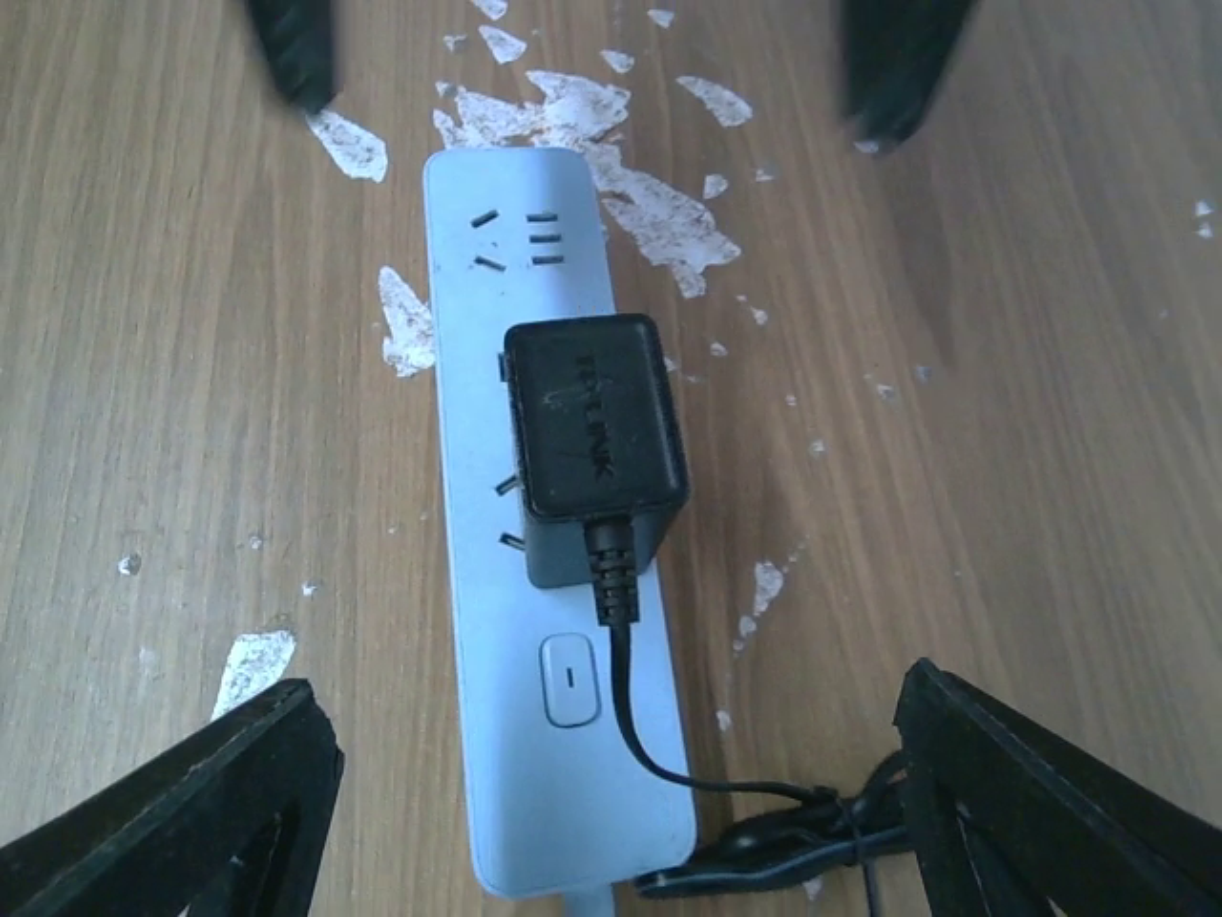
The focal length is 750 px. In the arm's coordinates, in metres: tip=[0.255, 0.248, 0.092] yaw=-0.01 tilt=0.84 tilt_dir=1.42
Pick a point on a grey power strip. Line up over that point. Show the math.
Grey power strip: at (566, 812)
Where the gripper would land: (576, 730)
Gap right in the picture ≈ -0.002 m
Gap up in the picture ≈ -0.014 m
Picture right, in the arm's axes = (cos(yaw), sin(yaw)) = (cos(-0.01), sin(-0.01)) = (1.000, -0.010)
Picture up, in the arm's axes = (-sin(yaw), cos(yaw)) = (0.010, 1.000)
Move = gap right × picture right + gap up × picture up = -0.002 × (1.000, -0.010) + (-0.014) × (0.010, 1.000) = (-0.002, -0.014) m
New position = tip + move = (0.255, 0.248) + (-0.002, -0.014) = (0.253, 0.234) m
Length of the move = √((-0.002)² + (-0.014)²) = 0.014 m
Already lined up (within 0.02 m)? 0.014 < 0.02, so yes
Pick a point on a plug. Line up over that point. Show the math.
Plug: at (592, 402)
Where the gripper would land: (576, 730)
Gap right in the picture ≈ -0.002 m
Gap up in the picture ≈ 0.048 m
Picture right, in the arm's axes = (cos(yaw), sin(yaw)) = (cos(-0.01), sin(-0.01)) = (1.000, -0.010)
Picture up, in the arm's axes = (-sin(yaw), cos(yaw)) = (0.010, 1.000)
Move = gap right × picture right + gap up × picture up = -0.002 × (1.000, -0.010) + 0.048 × (0.010, 1.000) = (-0.002, 0.048) m
New position = tip + move = (0.255, 0.248) + (-0.002, 0.048) = (0.253, 0.296) m
Length of the move = √((-0.002)² + 0.048²) = 0.048 m
Already lined up (within 0.02 m)? 0.048 ≥ 0.02, so no
